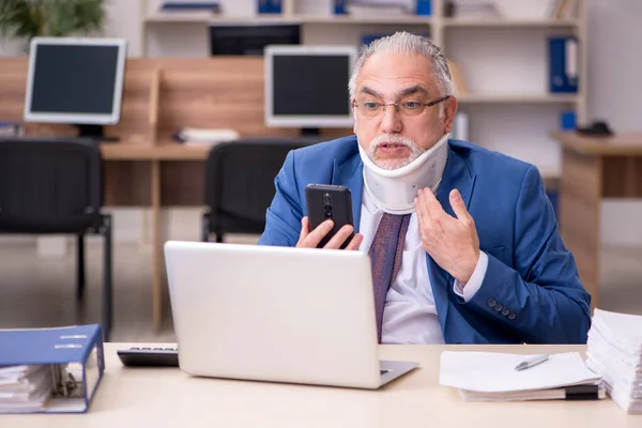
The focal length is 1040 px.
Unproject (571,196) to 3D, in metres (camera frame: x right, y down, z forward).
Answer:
(1.18, -0.08, 4.86)

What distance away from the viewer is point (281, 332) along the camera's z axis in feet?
4.45

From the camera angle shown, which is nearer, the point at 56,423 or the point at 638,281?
the point at 56,423

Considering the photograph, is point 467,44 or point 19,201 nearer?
point 19,201

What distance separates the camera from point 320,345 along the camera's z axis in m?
1.35

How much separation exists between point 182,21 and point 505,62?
1998mm

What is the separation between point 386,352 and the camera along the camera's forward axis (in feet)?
5.13

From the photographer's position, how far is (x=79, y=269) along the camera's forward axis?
16.2ft

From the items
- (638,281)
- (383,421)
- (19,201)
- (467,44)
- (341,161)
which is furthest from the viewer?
(467,44)

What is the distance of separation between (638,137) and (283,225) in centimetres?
318

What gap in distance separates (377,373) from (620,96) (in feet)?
17.6

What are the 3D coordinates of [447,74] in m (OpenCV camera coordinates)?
(0.24, -0.26, 1.94)

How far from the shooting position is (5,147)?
384 cm

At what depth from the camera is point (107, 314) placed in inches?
160

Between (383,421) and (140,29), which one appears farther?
(140,29)

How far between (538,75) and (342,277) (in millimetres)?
5352

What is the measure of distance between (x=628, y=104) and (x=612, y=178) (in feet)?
6.65

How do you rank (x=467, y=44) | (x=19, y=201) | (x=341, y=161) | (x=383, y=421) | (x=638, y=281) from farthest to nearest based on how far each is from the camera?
(x=467, y=44) → (x=638, y=281) → (x=19, y=201) → (x=341, y=161) → (x=383, y=421)

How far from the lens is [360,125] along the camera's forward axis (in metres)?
1.89

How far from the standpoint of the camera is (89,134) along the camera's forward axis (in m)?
4.58

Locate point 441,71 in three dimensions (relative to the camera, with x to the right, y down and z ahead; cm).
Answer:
(22, -26, 192)

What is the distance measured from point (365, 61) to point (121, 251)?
4.49 meters

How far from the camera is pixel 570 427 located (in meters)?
1.24
